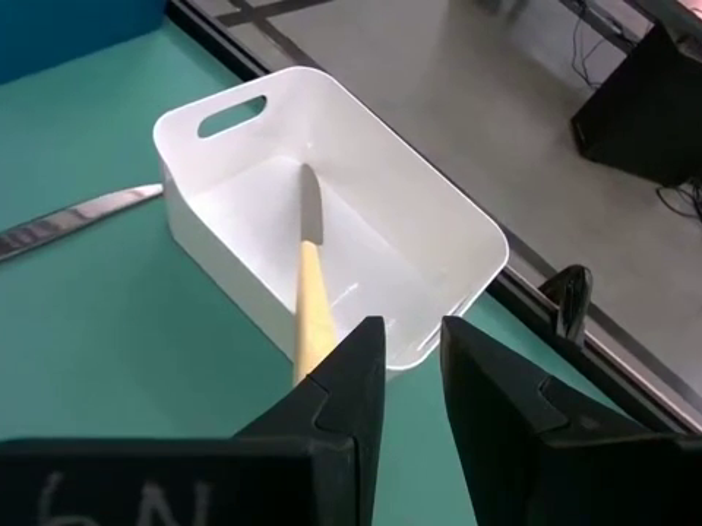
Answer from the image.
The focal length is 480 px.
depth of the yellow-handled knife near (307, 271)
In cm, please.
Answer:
27 cm
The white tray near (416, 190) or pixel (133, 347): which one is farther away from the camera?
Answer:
the white tray near (416, 190)
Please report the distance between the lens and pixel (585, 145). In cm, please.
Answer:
215 cm
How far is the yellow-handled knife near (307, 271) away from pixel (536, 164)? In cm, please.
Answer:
195 cm
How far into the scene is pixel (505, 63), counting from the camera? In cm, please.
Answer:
236 cm
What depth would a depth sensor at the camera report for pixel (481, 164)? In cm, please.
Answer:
187 cm
